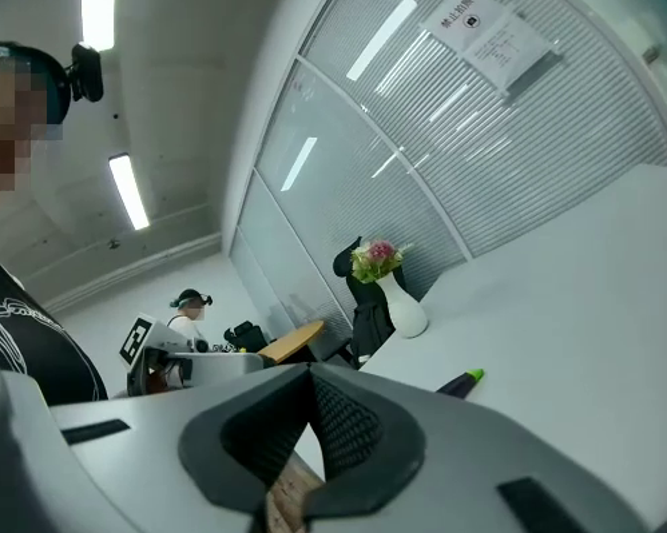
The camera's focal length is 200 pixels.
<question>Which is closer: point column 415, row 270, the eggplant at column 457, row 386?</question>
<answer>the eggplant at column 457, row 386</answer>
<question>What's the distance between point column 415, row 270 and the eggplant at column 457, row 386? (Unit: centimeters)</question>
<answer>92.4 centimeters</answer>
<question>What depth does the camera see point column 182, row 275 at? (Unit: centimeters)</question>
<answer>302.1 centimeters</answer>
